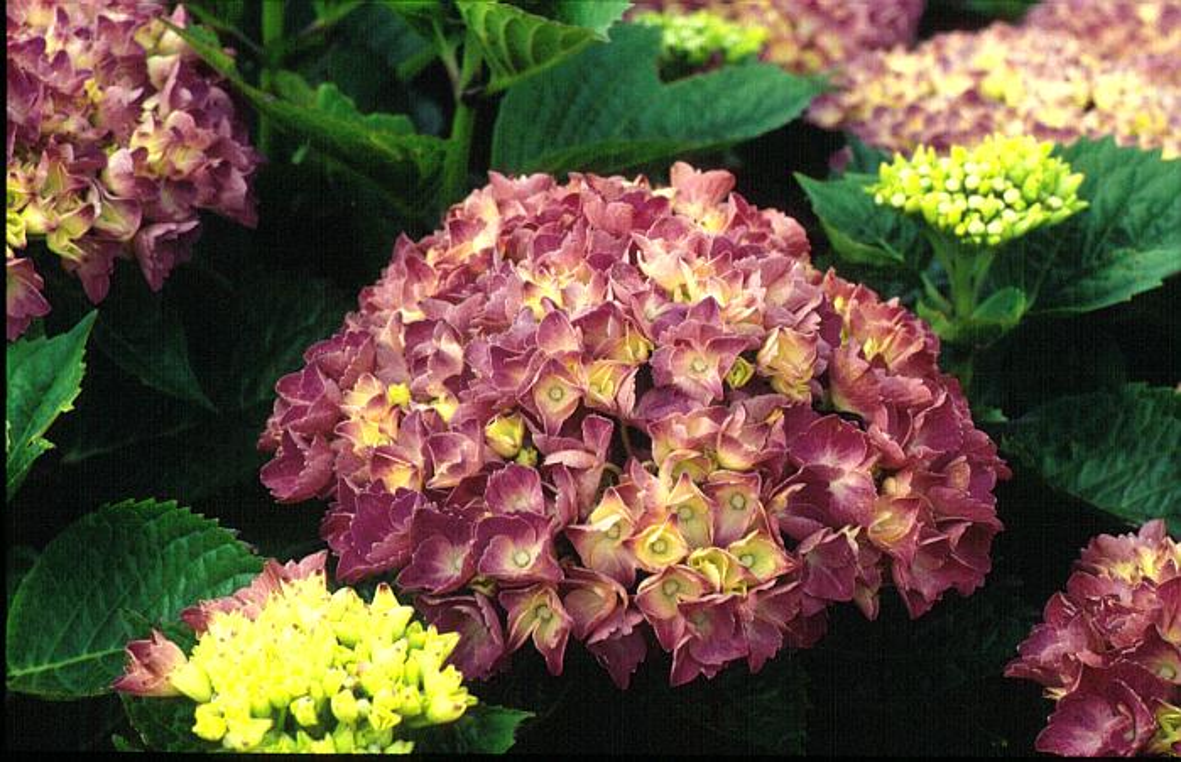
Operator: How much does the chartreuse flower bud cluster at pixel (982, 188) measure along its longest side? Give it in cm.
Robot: about 5.6 cm
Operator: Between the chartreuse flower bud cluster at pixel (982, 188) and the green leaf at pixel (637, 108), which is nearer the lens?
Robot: the chartreuse flower bud cluster
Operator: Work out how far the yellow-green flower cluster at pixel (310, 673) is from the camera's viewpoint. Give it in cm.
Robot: about 44.1 cm
